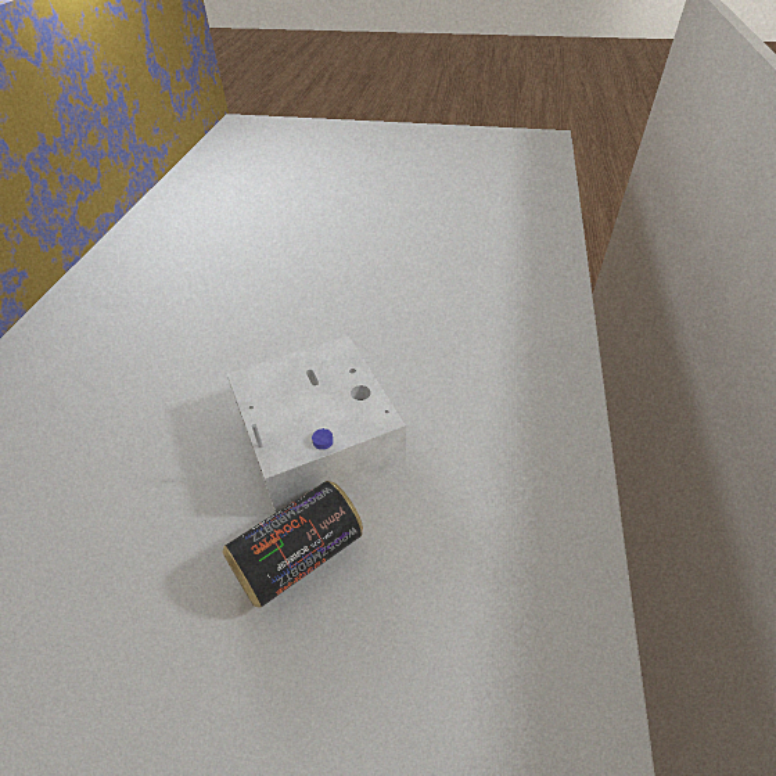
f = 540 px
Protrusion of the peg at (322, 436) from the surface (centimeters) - 0.8 centimetres
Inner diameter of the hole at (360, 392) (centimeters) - 2.3 centimetres
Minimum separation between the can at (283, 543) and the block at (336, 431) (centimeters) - 0.7 centimetres
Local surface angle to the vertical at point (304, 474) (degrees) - 0 deg
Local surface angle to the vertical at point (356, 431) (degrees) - 90 deg
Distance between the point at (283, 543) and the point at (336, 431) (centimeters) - 12.7 centimetres
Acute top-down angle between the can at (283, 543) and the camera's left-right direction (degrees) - 38 deg
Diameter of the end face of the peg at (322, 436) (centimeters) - 2.1 centimetres
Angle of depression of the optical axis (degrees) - 47 deg
